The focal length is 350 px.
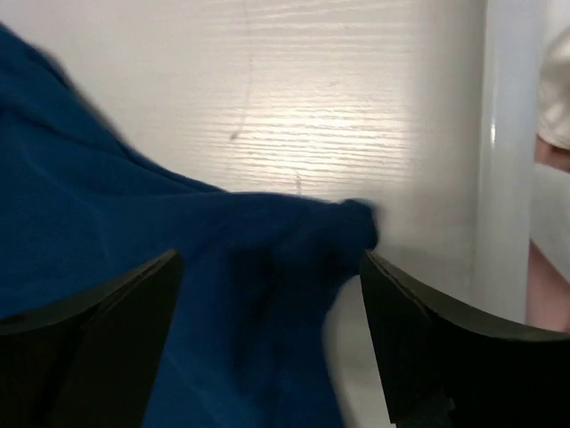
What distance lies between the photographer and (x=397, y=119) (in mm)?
200

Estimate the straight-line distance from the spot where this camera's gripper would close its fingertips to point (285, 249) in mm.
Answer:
62

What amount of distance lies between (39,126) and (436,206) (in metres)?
0.264

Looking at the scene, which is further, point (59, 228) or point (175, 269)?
point (59, 228)

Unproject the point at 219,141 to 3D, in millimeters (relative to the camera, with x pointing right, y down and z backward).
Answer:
(-42, -50, -224)

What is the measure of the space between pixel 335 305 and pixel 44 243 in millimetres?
209

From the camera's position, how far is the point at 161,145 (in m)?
0.233

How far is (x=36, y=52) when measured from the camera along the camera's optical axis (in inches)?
9.09

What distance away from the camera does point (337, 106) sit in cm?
20.7

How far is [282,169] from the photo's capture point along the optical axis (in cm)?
21.8

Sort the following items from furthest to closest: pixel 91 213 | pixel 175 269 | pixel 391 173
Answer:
pixel 91 213 > pixel 391 173 > pixel 175 269

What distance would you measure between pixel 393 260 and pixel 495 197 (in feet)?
0.215

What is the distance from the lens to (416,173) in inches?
7.92

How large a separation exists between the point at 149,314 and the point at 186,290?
0.112 meters

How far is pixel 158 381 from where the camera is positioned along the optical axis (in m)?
0.243

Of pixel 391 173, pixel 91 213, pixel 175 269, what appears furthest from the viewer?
pixel 91 213

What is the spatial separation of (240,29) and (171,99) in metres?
0.062

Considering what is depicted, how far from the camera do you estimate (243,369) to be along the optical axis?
0.748ft

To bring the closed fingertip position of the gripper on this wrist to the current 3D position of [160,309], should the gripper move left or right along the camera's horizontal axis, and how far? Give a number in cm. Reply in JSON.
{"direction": "left", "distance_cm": 3.9}

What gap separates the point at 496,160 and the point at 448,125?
0.105ft

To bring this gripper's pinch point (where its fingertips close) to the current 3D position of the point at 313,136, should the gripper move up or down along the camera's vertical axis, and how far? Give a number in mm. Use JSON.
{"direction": "up", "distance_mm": 67}

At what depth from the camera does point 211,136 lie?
0.225 m

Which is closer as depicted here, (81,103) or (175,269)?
(175,269)

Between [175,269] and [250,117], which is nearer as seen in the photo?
[175,269]

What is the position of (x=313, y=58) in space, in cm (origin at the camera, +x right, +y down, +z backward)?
(1.7, -9.6, -20.7)

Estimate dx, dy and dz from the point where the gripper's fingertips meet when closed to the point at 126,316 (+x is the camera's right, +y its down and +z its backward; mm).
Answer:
(-39, 12, 49)

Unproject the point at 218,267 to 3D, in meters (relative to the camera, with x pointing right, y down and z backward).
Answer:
(-0.042, 0.031, -0.222)
